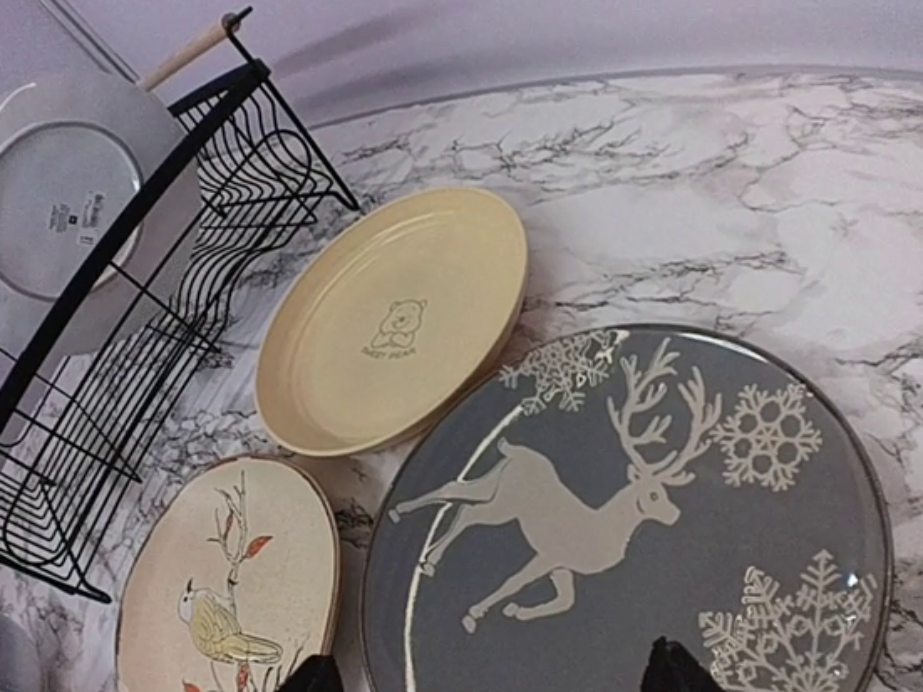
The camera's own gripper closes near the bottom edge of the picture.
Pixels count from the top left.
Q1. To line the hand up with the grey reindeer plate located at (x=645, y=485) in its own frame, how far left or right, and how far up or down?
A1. Right by 2.5in, then down by 1.8in

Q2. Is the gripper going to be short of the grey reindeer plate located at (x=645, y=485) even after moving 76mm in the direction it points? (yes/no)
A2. Yes

